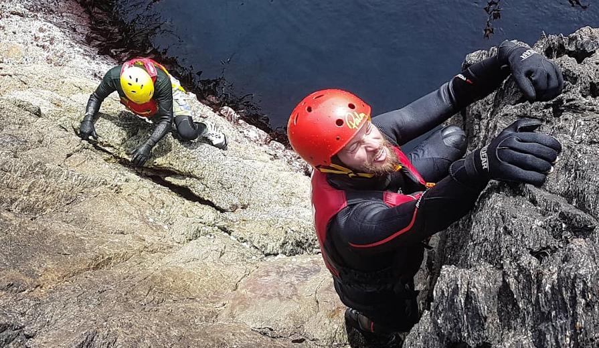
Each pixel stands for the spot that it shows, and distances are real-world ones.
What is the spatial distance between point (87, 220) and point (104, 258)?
0.99 metres

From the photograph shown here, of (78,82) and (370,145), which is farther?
(78,82)

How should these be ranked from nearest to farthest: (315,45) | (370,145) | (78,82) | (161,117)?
(370,145) < (161,117) < (78,82) < (315,45)

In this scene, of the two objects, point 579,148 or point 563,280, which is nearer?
point 563,280

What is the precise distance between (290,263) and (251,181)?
84.9 inches

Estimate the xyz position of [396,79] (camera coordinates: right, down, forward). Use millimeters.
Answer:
(2119, -2067, 10953)

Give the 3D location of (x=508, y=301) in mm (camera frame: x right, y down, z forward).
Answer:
(1156, 706, 2777)

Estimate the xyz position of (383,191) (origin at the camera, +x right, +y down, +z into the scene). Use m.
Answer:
(0.63, 0.13, 3.72)

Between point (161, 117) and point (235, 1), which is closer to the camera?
point (161, 117)

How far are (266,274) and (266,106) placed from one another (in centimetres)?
658

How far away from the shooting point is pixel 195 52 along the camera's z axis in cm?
1277

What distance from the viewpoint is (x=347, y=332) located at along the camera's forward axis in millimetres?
5023

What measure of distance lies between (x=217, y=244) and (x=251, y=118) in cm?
579

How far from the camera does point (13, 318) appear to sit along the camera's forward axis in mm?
4035

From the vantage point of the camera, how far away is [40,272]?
475 centimetres

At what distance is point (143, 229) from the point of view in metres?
6.36

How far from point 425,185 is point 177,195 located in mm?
4716

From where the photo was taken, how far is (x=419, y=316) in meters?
4.53

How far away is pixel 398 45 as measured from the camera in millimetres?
11406

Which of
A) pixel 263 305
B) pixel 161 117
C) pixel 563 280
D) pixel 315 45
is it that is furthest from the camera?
pixel 315 45

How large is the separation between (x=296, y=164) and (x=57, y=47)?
22.2 ft

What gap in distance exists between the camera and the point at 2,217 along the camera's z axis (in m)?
5.27

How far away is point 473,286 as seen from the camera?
2.88 meters
